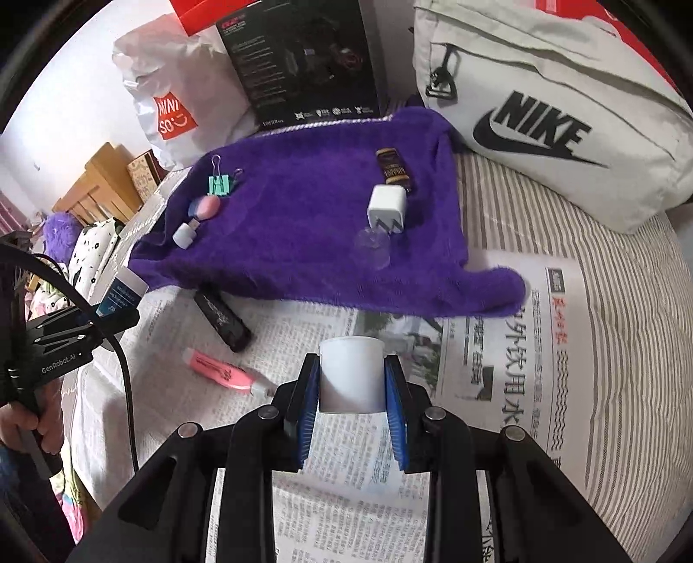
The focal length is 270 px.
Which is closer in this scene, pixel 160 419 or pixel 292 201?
pixel 160 419

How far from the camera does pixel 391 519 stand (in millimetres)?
112

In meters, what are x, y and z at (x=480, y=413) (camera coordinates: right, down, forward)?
(0.078, 0.072, 0.137)

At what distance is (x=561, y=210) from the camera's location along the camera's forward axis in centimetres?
19.7

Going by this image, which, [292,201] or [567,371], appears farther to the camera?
[292,201]

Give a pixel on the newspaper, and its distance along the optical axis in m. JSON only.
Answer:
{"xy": [498, 368], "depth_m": 0.147}

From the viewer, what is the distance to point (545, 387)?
131 millimetres

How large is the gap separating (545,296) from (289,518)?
0.229 m

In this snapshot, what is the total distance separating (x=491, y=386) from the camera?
0.469ft

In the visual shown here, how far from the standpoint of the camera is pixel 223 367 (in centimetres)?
17.4

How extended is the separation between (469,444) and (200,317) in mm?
233

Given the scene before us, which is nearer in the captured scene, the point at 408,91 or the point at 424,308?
the point at 424,308

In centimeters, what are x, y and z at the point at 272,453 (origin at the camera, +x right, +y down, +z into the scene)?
(-2.4, 4.8, 6.7)

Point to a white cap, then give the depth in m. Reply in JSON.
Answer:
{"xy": [351, 375], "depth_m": 0.102}

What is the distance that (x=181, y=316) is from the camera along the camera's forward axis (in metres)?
0.222

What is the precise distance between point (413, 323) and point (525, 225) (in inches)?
5.56

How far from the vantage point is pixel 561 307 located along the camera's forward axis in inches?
5.85

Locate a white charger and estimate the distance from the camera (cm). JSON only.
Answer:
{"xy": [386, 205], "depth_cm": 19.3}

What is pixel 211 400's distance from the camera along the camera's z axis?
0.173m

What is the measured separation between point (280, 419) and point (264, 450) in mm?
14
